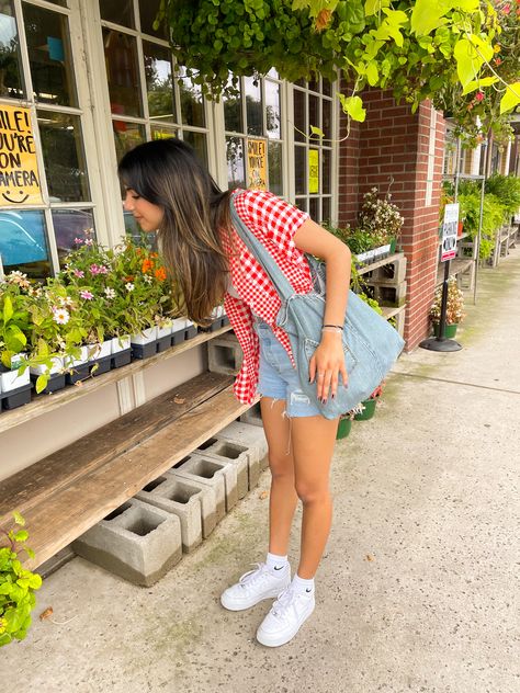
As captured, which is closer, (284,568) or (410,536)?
(284,568)

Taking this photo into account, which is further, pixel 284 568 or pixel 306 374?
pixel 284 568

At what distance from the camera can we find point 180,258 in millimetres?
1398

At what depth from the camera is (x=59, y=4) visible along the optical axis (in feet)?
6.86

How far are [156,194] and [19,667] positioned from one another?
5.23 ft

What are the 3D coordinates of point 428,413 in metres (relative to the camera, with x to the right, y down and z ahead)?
(1.15, 0.46, 3.48)

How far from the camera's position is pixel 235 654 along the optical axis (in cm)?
172

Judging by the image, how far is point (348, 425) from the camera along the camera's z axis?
311 cm

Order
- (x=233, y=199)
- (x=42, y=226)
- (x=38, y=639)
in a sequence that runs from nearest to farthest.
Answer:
1. (x=233, y=199)
2. (x=38, y=639)
3. (x=42, y=226)

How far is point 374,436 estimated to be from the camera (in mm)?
3182

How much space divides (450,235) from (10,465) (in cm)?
409

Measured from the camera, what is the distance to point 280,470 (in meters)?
1.79

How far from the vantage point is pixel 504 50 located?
3021 millimetres

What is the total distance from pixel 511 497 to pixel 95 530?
1.99 metres

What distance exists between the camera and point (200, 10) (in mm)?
1840

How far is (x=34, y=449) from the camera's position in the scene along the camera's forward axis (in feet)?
7.09

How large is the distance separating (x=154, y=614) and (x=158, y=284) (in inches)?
51.1

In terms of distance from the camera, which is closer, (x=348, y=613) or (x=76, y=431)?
(x=348, y=613)

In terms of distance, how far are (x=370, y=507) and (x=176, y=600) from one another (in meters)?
1.04

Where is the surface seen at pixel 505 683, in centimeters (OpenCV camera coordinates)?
(77, 105, 159)

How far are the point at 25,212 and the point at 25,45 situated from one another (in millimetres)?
634

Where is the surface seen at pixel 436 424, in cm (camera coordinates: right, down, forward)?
(115, 51, 332)

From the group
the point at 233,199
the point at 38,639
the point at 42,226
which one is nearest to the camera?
the point at 233,199
